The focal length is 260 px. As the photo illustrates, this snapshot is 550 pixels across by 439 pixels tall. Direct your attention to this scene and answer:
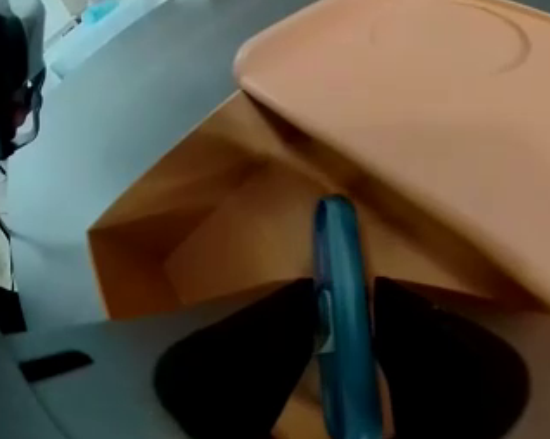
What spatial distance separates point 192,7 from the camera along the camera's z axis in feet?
1.52

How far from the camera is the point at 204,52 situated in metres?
0.31

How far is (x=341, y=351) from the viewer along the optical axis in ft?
0.33

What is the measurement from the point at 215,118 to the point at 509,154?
129 millimetres

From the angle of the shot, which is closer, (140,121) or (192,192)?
(192,192)

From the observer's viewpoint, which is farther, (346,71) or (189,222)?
(189,222)

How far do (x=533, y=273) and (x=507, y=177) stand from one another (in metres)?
0.03

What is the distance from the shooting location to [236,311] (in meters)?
0.08

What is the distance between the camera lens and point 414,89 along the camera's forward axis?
0.08 meters

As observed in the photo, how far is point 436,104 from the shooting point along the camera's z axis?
0.244 feet

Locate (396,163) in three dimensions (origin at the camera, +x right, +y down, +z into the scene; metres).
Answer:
(0.038, -0.017, 0.074)

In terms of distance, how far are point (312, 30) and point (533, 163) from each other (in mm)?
122

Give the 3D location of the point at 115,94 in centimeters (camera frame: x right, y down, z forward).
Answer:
(-25.9, -17.8, 36.3)

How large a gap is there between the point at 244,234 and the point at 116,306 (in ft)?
0.25

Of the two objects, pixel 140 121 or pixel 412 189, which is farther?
pixel 140 121

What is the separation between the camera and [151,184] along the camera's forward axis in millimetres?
135

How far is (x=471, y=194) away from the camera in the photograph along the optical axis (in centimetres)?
6.1

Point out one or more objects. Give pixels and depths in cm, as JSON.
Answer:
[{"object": "orange box", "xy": [549, 133], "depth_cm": 5.2}]
